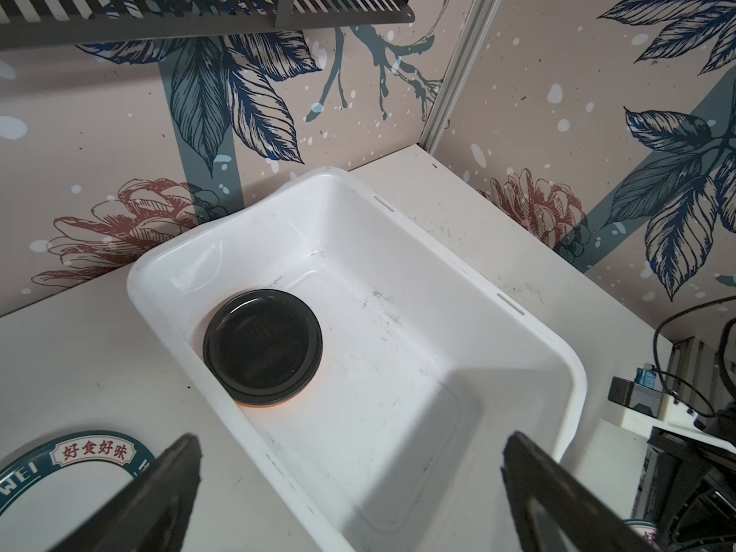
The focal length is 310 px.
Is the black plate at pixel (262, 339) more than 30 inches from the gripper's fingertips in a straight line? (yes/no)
No.
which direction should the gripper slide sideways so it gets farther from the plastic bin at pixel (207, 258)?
Right.
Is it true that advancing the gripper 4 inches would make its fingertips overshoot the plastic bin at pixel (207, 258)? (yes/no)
No.
